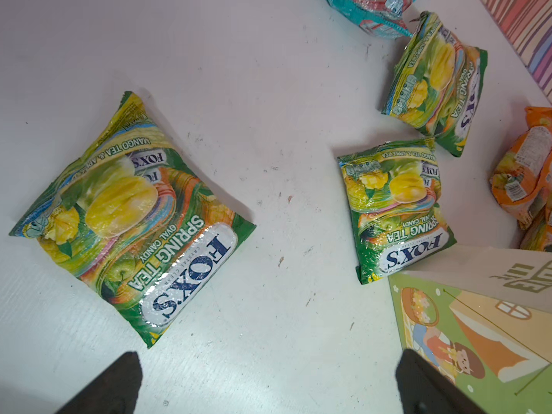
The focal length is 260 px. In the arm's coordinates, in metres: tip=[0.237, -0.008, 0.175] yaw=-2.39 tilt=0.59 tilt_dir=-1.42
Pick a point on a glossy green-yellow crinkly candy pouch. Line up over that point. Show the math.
Glossy green-yellow crinkly candy pouch: at (440, 68)
Going straight down, the gripper lands at: (204, 287)
Error right in the picture ≈ 0.268 m
Error up in the picture ≈ 0.223 m
Picture right, in the arm's axes = (cos(yaw), sin(yaw)) = (cos(-2.39), sin(-2.39)) = (-0.731, -0.683)
Picture up, in the arm's axes = (-sin(yaw), cos(yaw)) = (0.683, -0.731)
Move = error right × picture right + error up × picture up = 0.268 × (-0.731, -0.683) + 0.223 × (0.683, -0.731) = (-0.044, -0.346) m
Goal = tip + move = (0.237, -0.008) + (-0.044, -0.346) = (0.193, -0.354) m
Length of the move = √((-0.044)² + (-0.346)²) = 0.349 m
Lined up before moving (within 0.02 m)? 0.349 ≥ 0.02, so no
